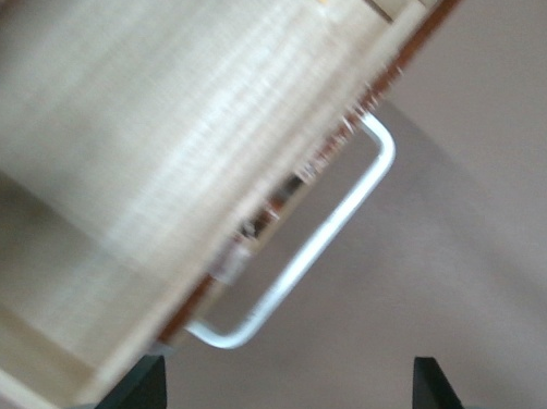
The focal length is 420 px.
the handle at (221, 337) offset from gripper (L/R) ... Left 5 cm.
camera range to the handle at (221, 337) ... 25 cm.
TCP correction for the drawer at (146, 90) ... Left 10 cm, then up 14 cm.
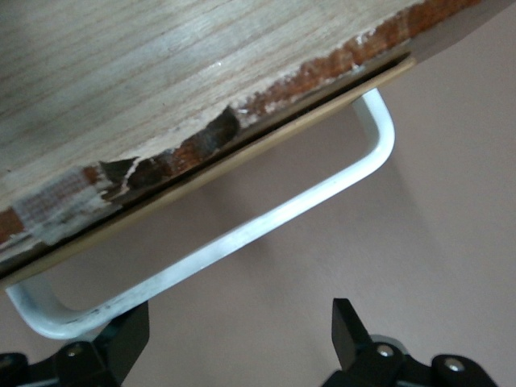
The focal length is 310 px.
the handle at (33, 297) offset from gripper (L/R) ... Left 9 cm.
camera range to the handle at (33, 297) ... 14 cm.
